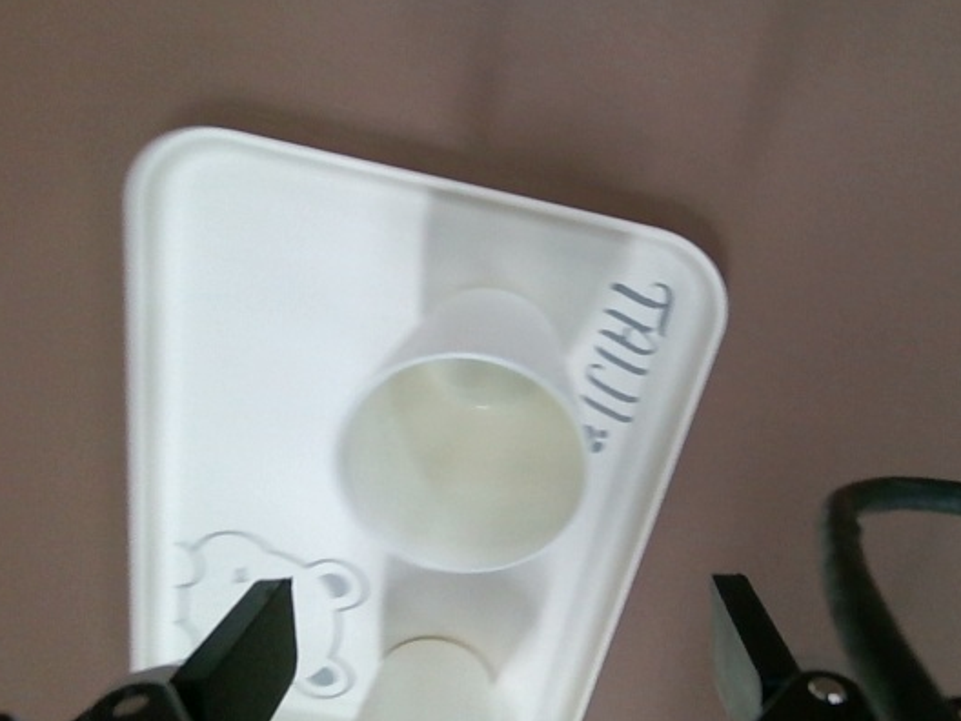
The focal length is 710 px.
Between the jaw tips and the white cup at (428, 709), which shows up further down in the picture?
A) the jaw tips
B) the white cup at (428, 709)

B) the white cup at (428, 709)

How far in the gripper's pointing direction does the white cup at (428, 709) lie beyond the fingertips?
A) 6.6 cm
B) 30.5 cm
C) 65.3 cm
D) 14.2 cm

D) 14.2 cm

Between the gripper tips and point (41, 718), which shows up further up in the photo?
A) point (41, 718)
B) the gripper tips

B) the gripper tips

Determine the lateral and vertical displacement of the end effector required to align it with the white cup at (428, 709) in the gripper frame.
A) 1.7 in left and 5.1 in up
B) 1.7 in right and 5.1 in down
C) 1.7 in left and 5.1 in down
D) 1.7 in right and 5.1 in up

C) 1.7 in left and 5.1 in down

